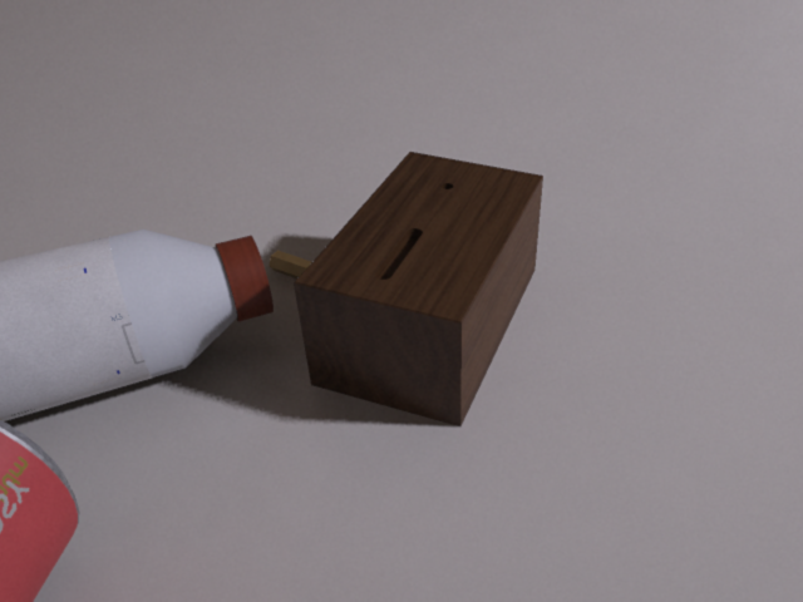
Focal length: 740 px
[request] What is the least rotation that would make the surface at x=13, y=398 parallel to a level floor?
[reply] approx. 80 deg
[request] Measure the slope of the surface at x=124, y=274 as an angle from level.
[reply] approx. 28 deg
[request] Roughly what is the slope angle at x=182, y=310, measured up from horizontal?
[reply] approx. 70 deg
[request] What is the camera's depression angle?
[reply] approx. 39 deg
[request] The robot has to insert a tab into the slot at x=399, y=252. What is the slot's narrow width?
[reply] approx. 0.2 in
